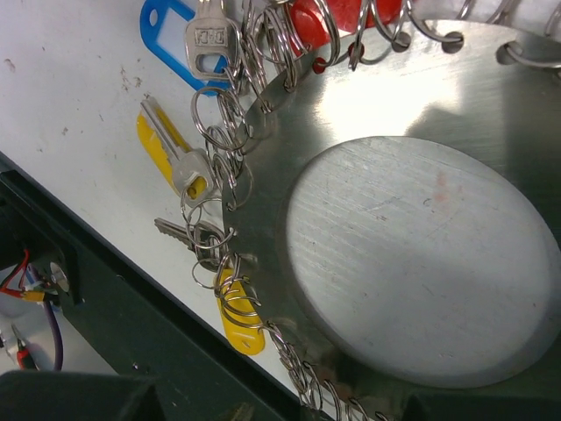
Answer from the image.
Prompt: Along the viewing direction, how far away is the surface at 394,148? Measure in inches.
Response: Roughly 3.6 inches from the viewpoint.

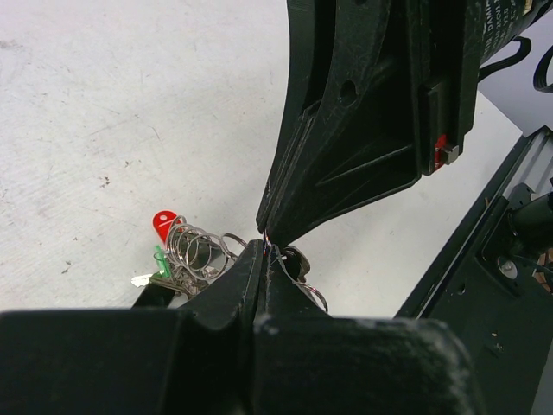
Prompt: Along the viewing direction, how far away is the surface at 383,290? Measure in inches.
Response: Roughly 13.5 inches from the viewpoint.

